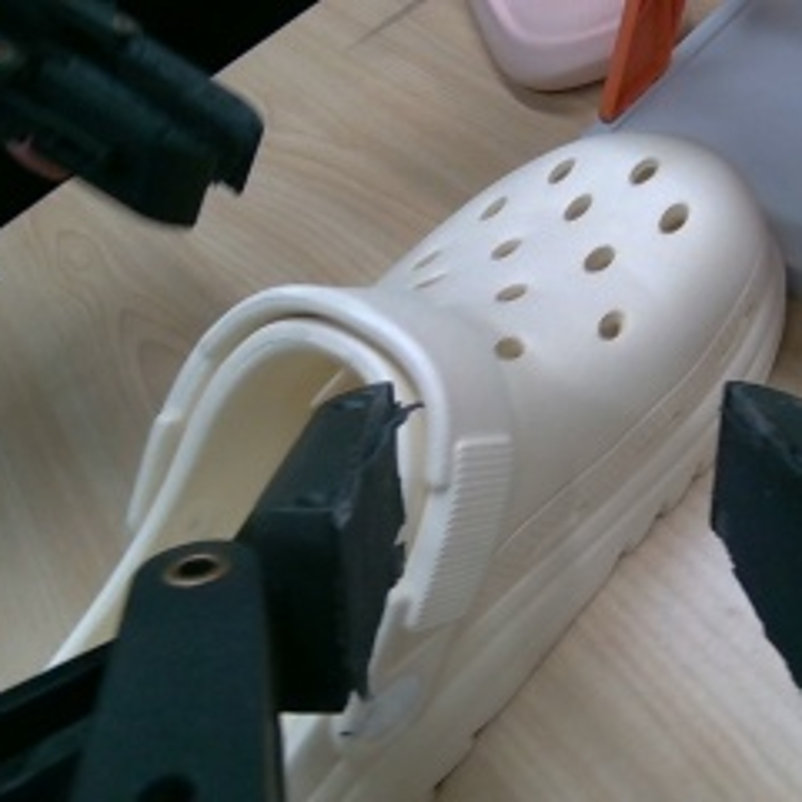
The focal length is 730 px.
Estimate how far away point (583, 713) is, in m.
0.185
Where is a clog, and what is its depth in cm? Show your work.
Pixel: (573, 312)
Edge pixels: (257, 295), (599, 583)
Size in the image = √((599 − 257)² + (583 − 295)²) = 447 px
True size ≈ 11.3 cm
Depth = focal length × true size ÷ size in the image = 730 × 11.3 ÷ 447 = 18.5 cm
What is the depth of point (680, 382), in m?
0.178
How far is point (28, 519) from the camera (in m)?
0.279
